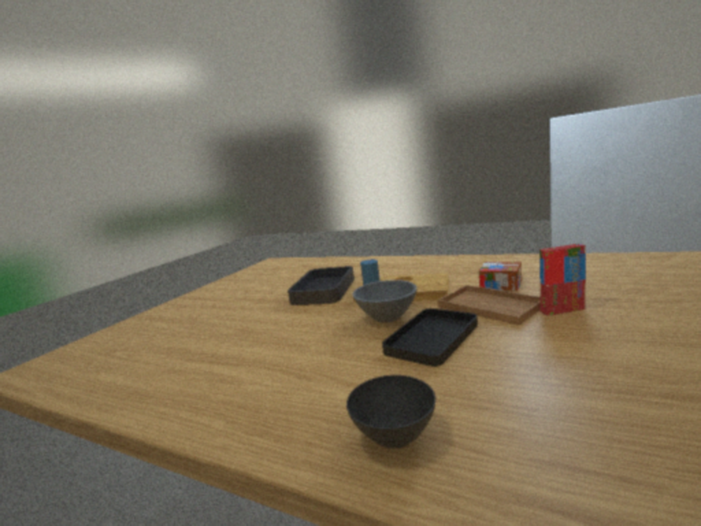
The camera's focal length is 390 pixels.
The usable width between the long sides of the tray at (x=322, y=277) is 9.1 centimeters.
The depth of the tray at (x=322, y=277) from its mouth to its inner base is 2.1 centimeters.
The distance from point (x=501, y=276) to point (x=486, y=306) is 8.4 centimeters.
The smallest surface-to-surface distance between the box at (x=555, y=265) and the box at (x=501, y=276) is 9.3 centimeters.
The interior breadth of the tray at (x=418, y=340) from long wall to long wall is 8.0 centimeters.
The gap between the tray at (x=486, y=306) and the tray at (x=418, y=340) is 2.3 centimeters.
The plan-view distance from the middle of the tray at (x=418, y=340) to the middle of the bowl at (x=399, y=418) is 19.8 centimeters.
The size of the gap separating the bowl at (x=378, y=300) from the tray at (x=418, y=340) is 1.8 centimeters.
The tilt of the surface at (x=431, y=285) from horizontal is 2 degrees.
